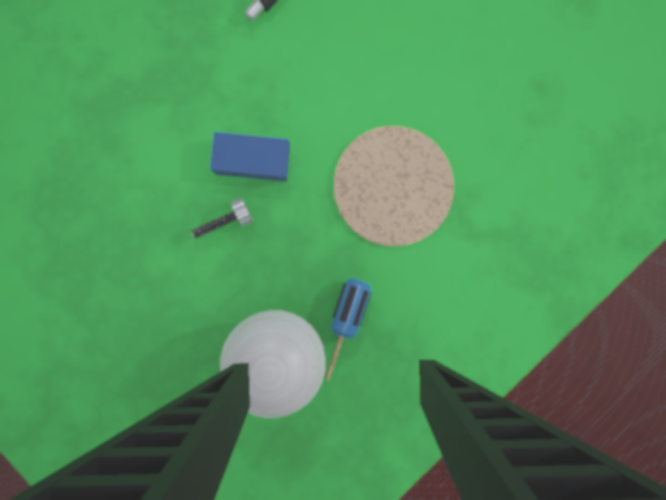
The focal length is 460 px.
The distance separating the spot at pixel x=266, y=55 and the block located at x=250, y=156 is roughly 83 mm.
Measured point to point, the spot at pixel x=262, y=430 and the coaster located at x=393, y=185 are 199 mm apart.
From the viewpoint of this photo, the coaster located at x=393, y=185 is 338 mm away.
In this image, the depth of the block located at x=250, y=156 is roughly 320 mm.
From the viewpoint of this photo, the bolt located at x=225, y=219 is 323 mm away.
